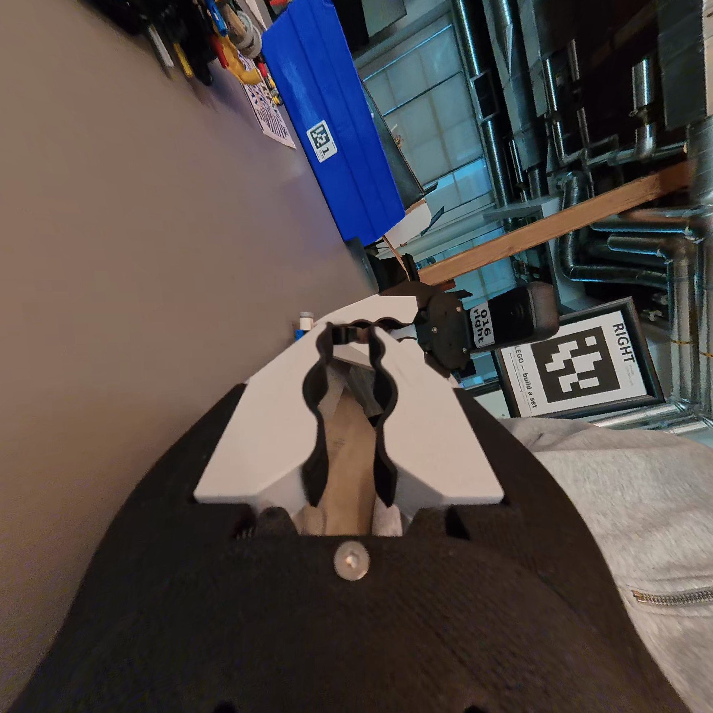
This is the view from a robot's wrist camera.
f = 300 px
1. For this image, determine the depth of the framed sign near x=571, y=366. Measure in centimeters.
Looks like 71.5cm.
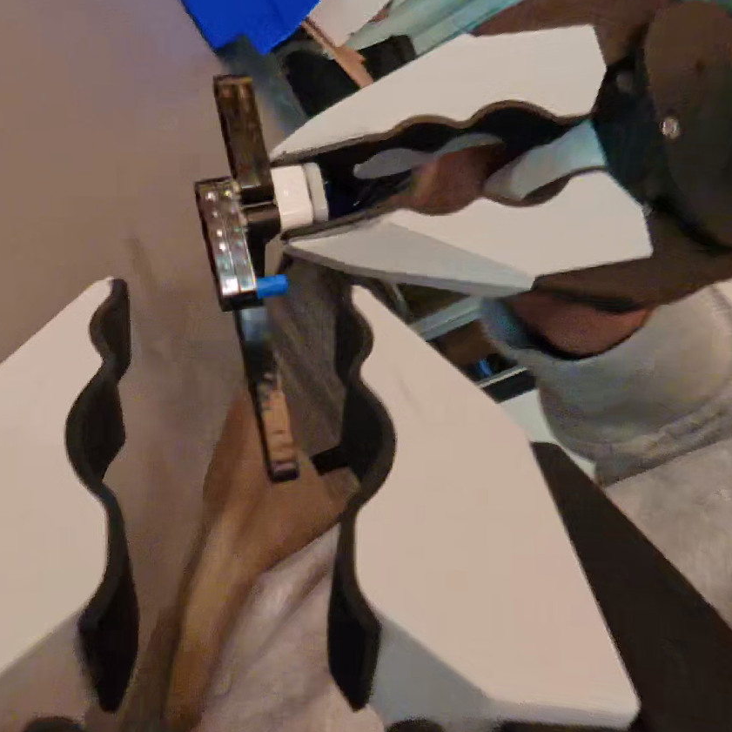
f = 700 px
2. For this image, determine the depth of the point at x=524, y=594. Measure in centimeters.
Looks like 7.7cm.
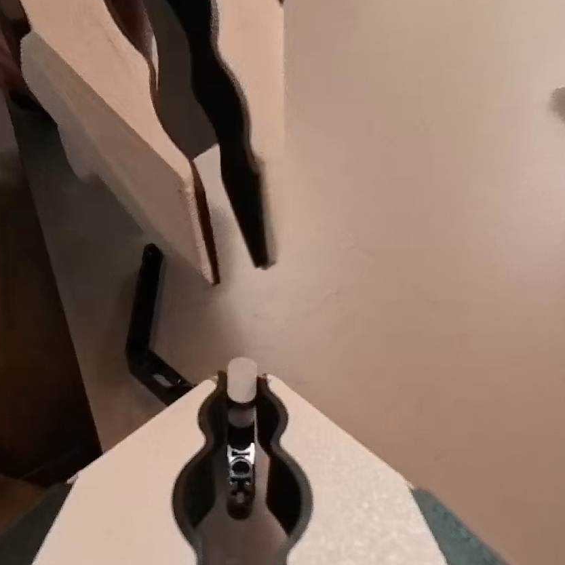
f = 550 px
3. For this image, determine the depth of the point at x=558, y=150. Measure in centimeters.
Looks like 27.1cm.
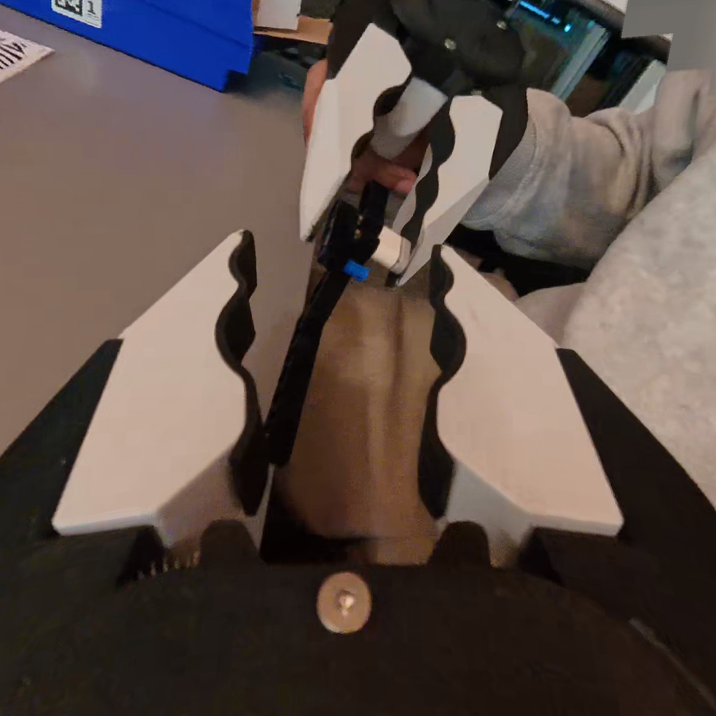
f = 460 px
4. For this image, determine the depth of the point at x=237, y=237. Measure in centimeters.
Looks like 12.4cm.
